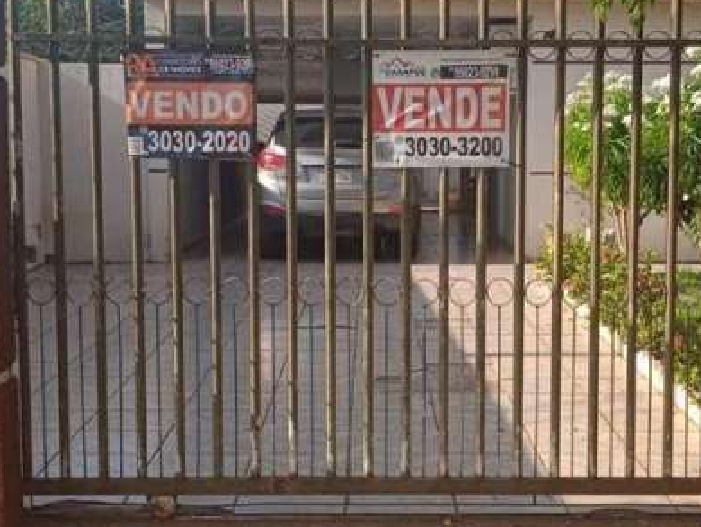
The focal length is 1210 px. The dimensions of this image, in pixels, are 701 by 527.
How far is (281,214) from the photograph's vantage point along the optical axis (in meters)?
13.7

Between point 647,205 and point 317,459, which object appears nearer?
point 317,459

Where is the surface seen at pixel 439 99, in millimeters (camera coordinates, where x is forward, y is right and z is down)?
(5013, 369, -676)

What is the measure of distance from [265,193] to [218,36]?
8224 millimetres

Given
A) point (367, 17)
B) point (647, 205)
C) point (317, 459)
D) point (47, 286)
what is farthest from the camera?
point (47, 286)

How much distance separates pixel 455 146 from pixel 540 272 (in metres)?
7.18

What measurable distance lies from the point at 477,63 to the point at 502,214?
1207 cm

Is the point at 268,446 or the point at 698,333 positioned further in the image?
the point at 698,333

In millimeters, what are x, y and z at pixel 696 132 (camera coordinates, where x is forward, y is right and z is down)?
(7346, 2119, -805)

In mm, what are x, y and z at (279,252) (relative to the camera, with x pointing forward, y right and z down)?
(15129, -880, -133)

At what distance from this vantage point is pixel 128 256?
50.1 feet

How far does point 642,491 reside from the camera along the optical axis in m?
5.10

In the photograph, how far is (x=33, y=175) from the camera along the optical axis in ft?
47.0

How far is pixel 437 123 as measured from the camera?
5.03m

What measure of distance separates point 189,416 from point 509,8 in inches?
286

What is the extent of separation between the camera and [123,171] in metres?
14.5

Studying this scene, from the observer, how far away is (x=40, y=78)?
47.9ft

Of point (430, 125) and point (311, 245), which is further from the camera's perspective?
point (311, 245)

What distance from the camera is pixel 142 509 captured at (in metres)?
5.30

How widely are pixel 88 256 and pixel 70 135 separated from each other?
1.51m

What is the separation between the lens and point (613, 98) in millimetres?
8878

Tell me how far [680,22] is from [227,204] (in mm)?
14519

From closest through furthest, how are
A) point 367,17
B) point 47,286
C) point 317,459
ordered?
point 367,17
point 317,459
point 47,286
